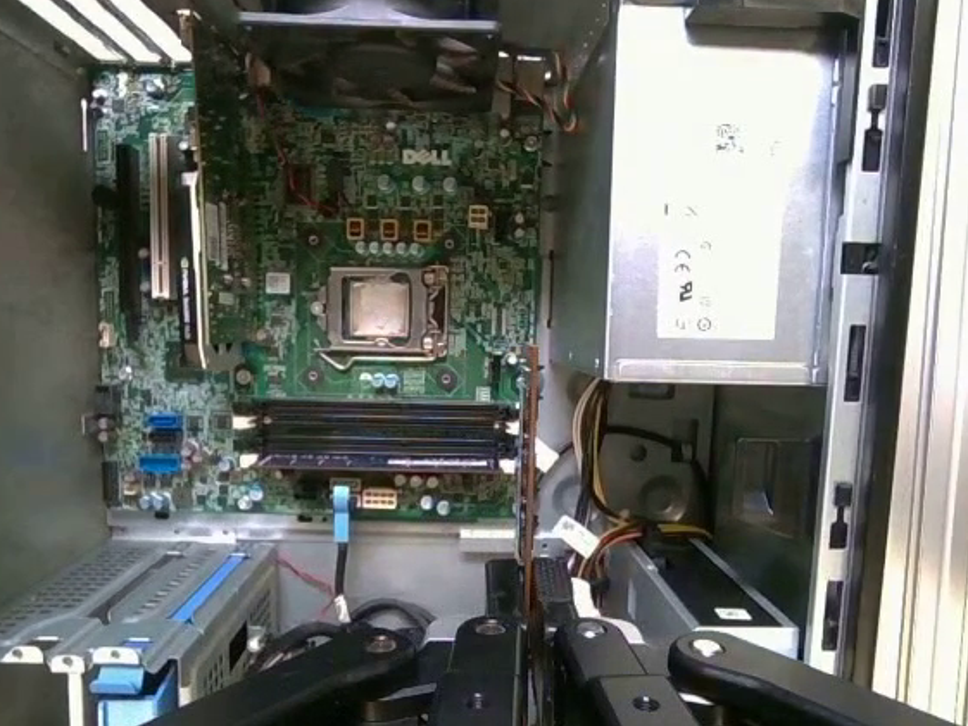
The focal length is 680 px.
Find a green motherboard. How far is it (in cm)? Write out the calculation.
Position in the image: (364, 238)
Edge pixels: (100, 273), (538, 282)
Size in the image = sqrt((538 - 100)^2 + (282 - 273)^2) = 438 px
Actual size ≈ 24.4 cm
Depth = focal length * actual size / size in the image = 680 * 24.4 / 438 = 37.9 cm
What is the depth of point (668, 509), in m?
0.41
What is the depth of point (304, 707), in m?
0.10
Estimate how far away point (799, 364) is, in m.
0.25
